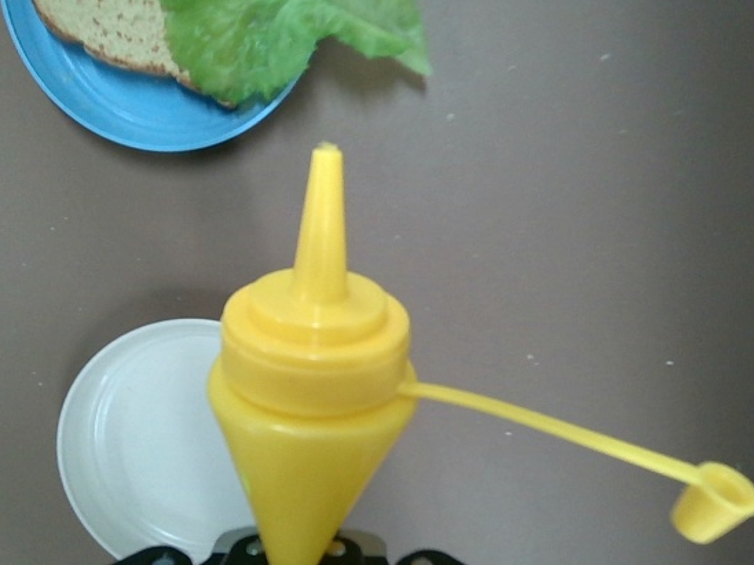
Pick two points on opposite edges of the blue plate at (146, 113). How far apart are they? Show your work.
True span ≈ 14.7 cm
Edges: (14, 42), (249, 129)
Span in pixels = √((249 - 14)² + (129 - 42)²) = 251 px
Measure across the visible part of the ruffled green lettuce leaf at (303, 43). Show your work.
True span ≈ 15.4 cm
Edges: (168, 43), (424, 43)
Span in pixels = 424 - 168 = 256 px
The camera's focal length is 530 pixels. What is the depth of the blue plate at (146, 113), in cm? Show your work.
Distance = focal length · true span / span in pixels = 530 · 14.7 / 251 = 31.0 cm
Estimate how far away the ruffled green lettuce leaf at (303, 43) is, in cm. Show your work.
Distance = focal length · true span / span in pixels = 530 · 15.4 / 256 = 31.9 cm
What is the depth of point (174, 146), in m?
0.33
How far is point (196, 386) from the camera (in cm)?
37.5
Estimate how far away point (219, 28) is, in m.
0.31
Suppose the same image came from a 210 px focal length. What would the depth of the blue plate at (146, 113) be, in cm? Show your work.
Distance = focal length · true span / span in pixels = 210 · 14.7 / 251 = 12.3 cm
